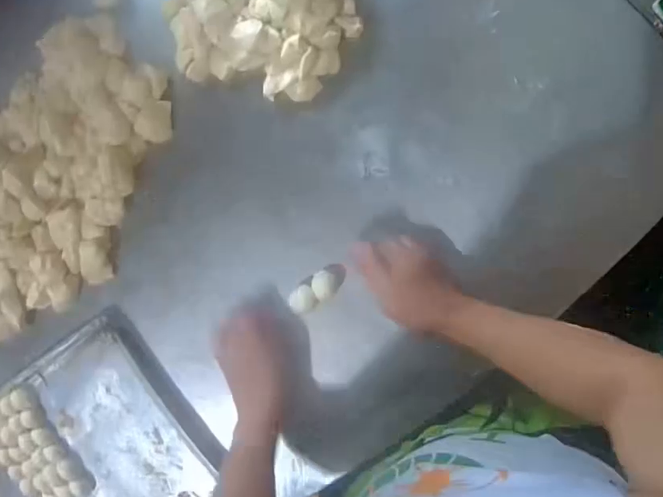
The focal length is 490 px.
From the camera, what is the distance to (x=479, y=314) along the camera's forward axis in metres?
0.520

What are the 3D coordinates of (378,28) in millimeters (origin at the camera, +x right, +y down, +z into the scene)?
(58, -295, 613)

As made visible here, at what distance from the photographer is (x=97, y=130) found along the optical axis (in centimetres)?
58.9

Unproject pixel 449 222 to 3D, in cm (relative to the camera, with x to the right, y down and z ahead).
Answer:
(15.2, -3.2, 61.9)

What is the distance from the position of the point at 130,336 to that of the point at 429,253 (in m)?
0.394

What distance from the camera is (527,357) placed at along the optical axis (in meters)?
0.470

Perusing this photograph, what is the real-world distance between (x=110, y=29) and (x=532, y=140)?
625 millimetres

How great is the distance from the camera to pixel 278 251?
64.2cm

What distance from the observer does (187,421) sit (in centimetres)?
59.5

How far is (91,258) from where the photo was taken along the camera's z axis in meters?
0.597

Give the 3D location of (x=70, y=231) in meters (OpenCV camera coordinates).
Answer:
(-0.345, -0.008, 0.581)

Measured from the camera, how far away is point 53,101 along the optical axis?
22.90 inches

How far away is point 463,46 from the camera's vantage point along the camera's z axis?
61.4 cm

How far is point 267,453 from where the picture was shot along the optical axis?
51.9 centimetres

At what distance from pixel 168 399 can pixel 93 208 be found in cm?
26.0
